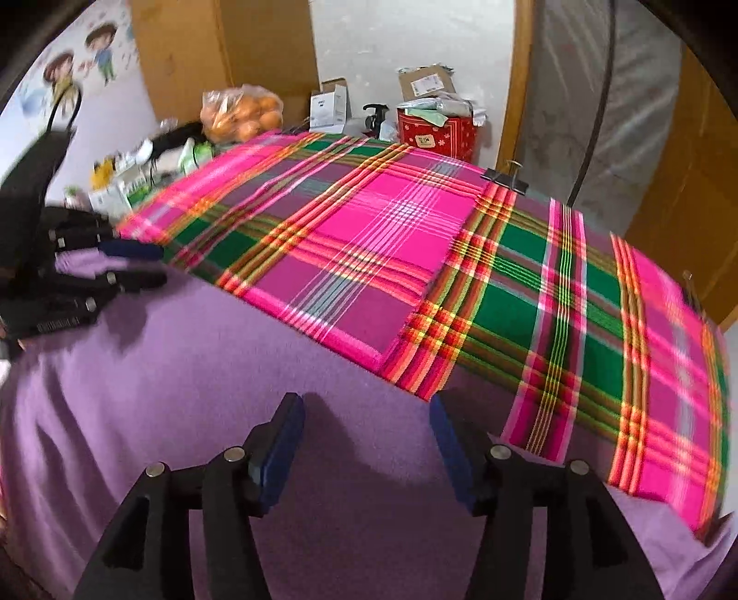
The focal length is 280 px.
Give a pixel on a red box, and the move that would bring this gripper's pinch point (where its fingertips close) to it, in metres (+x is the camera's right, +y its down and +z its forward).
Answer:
(436, 129), offset (0.258, -0.749, 0.714)

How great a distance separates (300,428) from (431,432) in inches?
2.23

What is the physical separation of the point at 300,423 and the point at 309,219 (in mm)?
171

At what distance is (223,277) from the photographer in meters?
0.187

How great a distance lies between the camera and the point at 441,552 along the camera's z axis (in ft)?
0.267

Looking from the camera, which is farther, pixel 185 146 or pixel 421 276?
pixel 185 146

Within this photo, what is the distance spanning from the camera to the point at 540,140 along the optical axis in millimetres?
1010

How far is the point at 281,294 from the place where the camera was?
17.5 cm

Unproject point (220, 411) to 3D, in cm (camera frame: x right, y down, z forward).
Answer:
(-7.3, 4.4, 12.4)

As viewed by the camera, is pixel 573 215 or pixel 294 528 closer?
pixel 294 528

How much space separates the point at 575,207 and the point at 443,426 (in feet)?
5.607

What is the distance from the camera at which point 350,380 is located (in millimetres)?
132

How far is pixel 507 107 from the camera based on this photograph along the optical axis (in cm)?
80.4

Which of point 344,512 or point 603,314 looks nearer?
point 344,512

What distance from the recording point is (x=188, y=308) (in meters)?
0.160

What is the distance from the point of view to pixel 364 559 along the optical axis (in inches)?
3.24

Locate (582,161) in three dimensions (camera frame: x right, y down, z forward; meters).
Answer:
(1.115, -0.832, 0.953)

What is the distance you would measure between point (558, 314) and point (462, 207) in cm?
12.3
